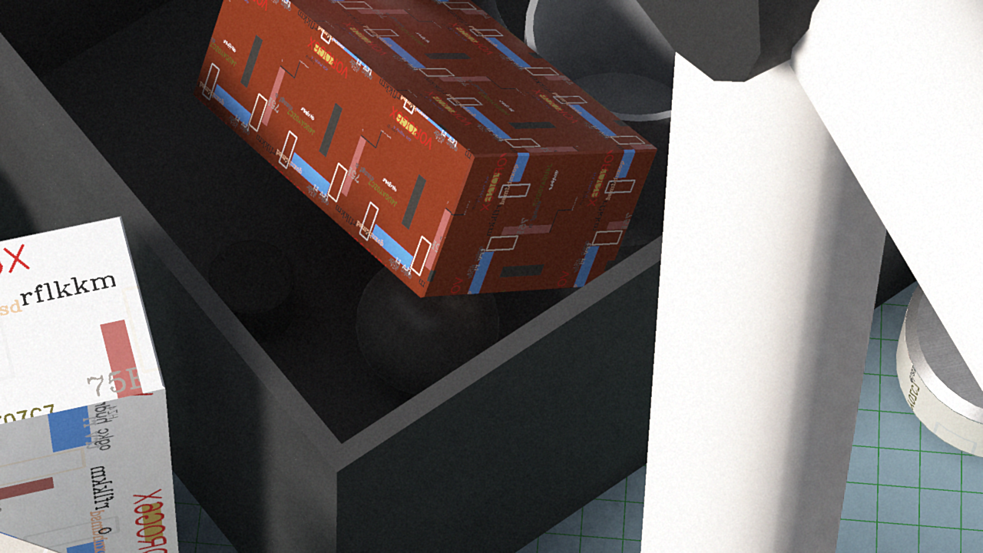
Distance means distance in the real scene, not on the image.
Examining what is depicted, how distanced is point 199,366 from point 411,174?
10.5cm

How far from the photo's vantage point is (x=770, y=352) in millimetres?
857

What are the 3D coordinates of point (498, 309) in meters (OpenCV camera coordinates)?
(0.003, 0.014, 1.497)

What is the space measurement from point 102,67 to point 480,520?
0.937 ft

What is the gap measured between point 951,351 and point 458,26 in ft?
0.767

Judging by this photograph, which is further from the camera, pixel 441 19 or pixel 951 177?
pixel 441 19

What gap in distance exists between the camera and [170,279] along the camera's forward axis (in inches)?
51.71

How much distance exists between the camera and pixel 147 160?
1.527 meters

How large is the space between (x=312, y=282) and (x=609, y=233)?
15.4 cm

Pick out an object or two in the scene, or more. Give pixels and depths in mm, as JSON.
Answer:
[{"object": "ball", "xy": [421, 332], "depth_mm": 1432}]

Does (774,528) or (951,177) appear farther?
(774,528)

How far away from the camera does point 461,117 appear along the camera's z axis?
1.359m

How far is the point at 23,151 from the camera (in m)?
1.387

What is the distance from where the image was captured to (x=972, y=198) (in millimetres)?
710

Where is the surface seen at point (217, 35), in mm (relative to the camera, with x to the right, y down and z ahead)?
(-107, -94, 1440)

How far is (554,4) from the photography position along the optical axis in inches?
58.48

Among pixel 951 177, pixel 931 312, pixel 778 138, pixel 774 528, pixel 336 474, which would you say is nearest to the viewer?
pixel 951 177

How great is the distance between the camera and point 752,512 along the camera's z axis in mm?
919
